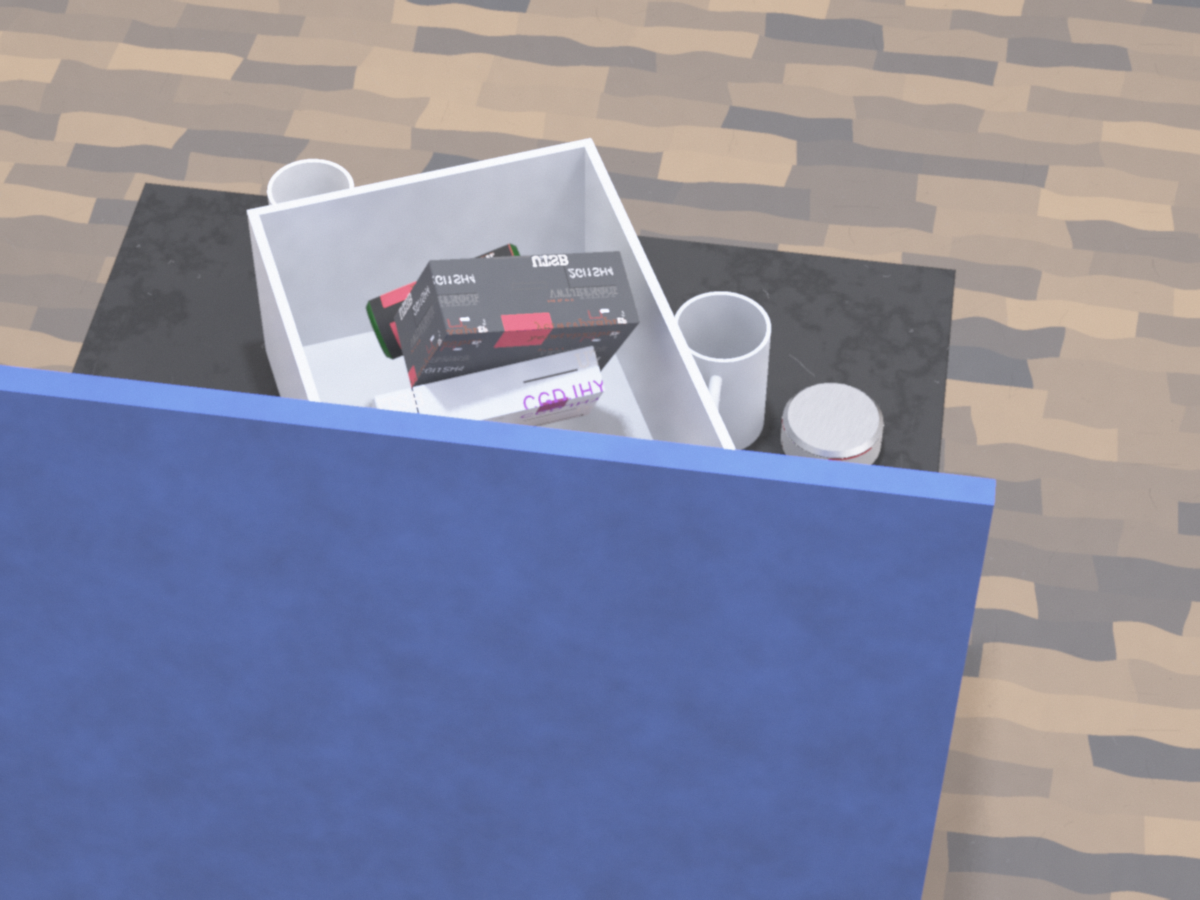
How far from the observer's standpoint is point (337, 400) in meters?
2.24

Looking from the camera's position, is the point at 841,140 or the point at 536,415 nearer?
the point at 536,415

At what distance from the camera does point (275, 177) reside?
2.30 meters

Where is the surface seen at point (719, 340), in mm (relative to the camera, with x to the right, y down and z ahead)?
(102, -94, 2212)

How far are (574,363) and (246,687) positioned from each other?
434 mm

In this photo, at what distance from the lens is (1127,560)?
2965mm

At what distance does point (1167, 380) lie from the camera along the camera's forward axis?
10.333 ft

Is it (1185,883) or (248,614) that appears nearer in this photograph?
(248,614)

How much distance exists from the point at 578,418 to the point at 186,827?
1.701 feet

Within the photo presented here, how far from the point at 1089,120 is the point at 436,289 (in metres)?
1.69

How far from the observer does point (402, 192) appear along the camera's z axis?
218.3 cm

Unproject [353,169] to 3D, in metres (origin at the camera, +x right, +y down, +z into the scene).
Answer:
(-0.323, -0.368, 3.391)

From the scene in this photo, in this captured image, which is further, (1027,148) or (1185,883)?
(1027,148)

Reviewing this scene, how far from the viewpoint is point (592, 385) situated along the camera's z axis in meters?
2.07

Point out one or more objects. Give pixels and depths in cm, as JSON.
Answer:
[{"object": "can", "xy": [832, 424], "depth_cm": 218.1}]

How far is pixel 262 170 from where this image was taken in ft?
11.12

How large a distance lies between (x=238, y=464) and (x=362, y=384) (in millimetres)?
659

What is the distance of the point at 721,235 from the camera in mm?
3313
